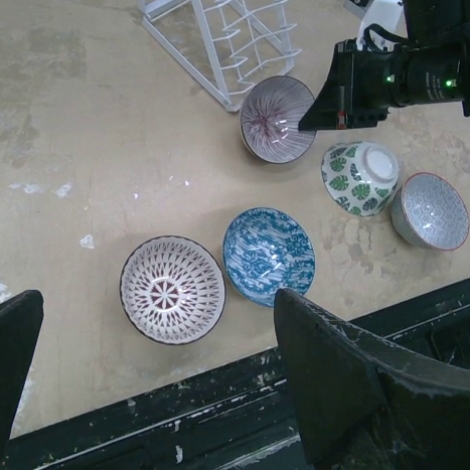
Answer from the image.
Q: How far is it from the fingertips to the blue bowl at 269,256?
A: about 37.6 cm
